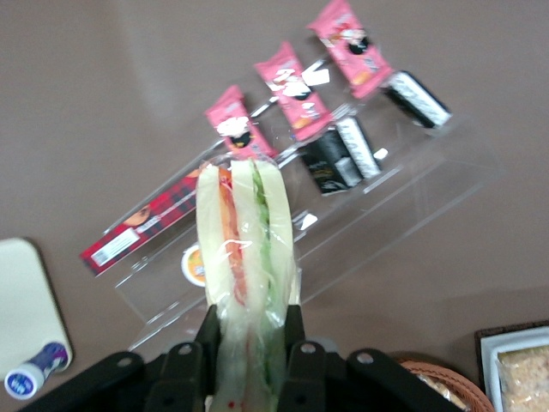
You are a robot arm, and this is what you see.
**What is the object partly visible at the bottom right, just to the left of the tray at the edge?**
It is a brown woven basket.

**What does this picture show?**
It shows a robot gripper holding a wrapped sandwich over a surface with a clear organizer and packaged snacks.

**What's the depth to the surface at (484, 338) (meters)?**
0.545

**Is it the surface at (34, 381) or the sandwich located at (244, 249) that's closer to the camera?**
sandwich located at (244, 249)

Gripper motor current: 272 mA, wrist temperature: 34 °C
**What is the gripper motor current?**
The gripper motor current is 272 mA.

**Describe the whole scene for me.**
A black gripper holds a wrapped sandwich with white bread and red and green filling above a grey-brown surface. Beyond it is a clear plastic organizer with pink packets, black packages and a red box in or around it. Other items sit near the edges, including a white and blue tube on the left and a wicker basket at the lower right.

